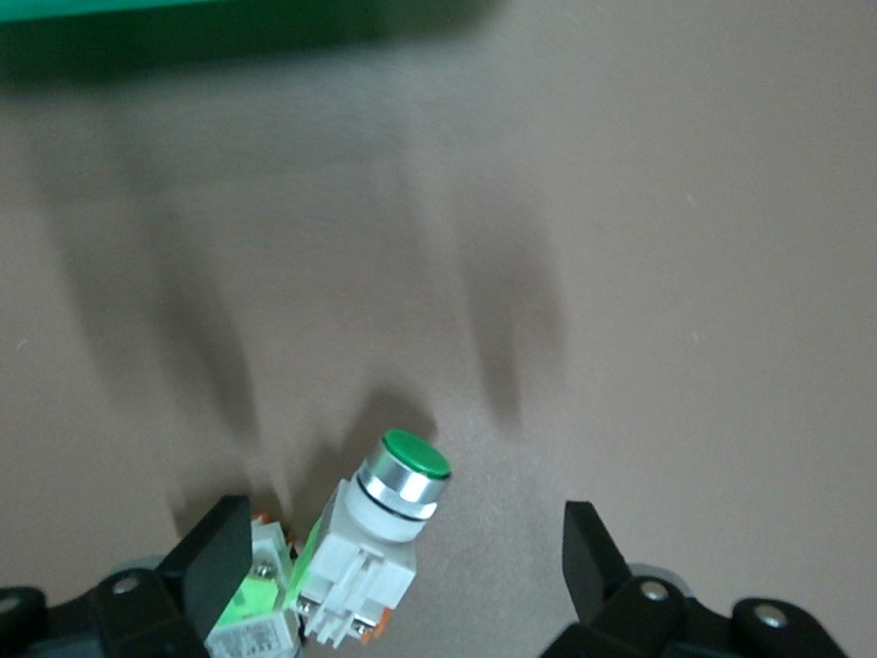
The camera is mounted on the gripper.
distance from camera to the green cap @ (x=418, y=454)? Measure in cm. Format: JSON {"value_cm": 17.0}
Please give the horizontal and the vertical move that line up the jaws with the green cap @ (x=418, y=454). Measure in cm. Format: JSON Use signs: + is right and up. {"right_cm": 0.3, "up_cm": 2.3}
